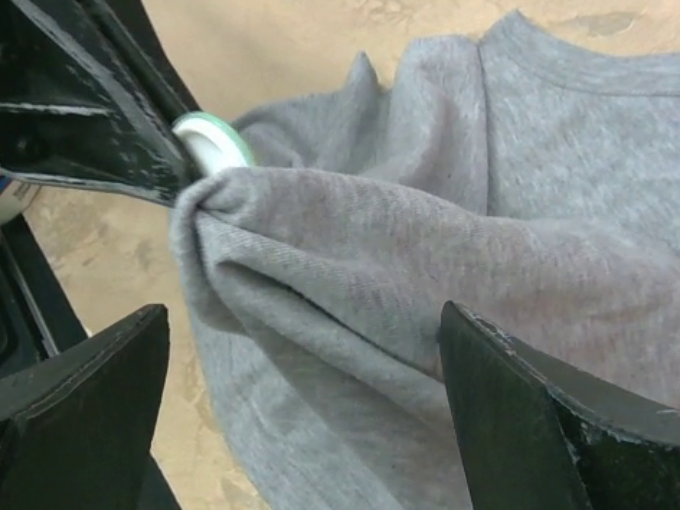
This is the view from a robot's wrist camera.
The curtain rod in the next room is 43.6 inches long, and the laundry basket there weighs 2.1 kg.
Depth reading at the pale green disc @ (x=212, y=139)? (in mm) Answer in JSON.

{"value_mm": 142}

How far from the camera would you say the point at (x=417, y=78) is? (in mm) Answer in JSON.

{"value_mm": 298}

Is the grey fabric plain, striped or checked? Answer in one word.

Plain

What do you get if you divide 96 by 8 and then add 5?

You get 17, because 96 divided by 8 is 12 and adding 5 makes 17.

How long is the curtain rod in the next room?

43.6 inches

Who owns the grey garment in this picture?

I can't tell who owns it from a photo.

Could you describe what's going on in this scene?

A piece of grey clothing is spread over a tan, mottled surface, with part of it bunched up and lifted towards the camera. Dark, worn-looking gripper parts come in from the left and the bottom of the view, and a small round pale piece sits where the cloth meets one of them.

